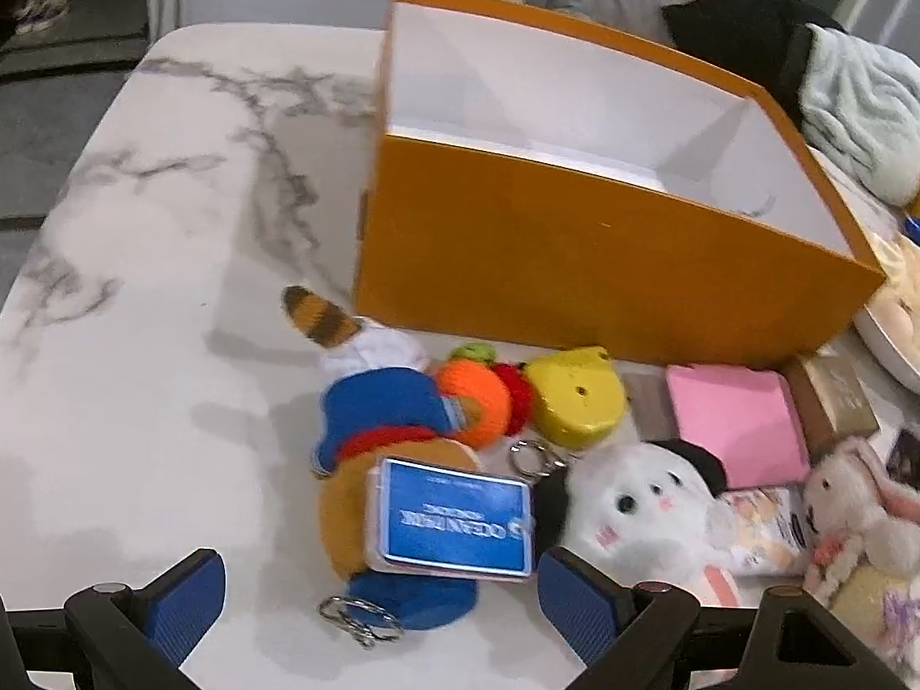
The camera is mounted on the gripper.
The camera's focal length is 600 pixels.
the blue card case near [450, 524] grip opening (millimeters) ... 35
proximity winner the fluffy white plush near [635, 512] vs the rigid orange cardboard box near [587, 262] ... fluffy white plush
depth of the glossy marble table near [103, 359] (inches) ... 10.6
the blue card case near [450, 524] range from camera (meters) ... 0.187
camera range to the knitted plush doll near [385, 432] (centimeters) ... 21.4
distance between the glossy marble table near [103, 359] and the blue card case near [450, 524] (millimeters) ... 186
